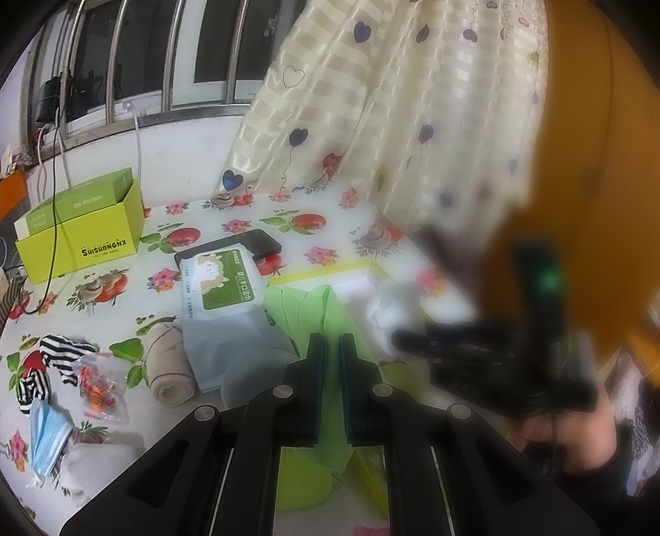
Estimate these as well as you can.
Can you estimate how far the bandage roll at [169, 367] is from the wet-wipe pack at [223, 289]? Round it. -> around 9cm
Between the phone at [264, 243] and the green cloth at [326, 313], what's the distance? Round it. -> around 29cm
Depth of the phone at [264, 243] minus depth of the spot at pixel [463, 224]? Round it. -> around -39cm
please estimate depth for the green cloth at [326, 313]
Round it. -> around 13cm
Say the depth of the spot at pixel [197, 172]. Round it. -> around 47cm
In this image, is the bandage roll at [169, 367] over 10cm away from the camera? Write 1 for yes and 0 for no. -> 1
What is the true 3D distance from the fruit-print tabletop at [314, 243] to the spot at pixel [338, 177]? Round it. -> around 22cm
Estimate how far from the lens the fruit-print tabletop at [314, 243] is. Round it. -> around 43cm
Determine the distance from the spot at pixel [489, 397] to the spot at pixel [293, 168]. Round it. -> around 55cm
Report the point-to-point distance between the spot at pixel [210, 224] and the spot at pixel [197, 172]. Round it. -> around 14cm
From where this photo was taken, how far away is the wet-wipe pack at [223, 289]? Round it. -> around 22cm
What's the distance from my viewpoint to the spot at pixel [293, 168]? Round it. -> around 53cm
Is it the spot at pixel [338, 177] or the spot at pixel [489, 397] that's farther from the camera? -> the spot at pixel [338, 177]
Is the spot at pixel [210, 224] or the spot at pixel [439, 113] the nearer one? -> the spot at pixel [210, 224]
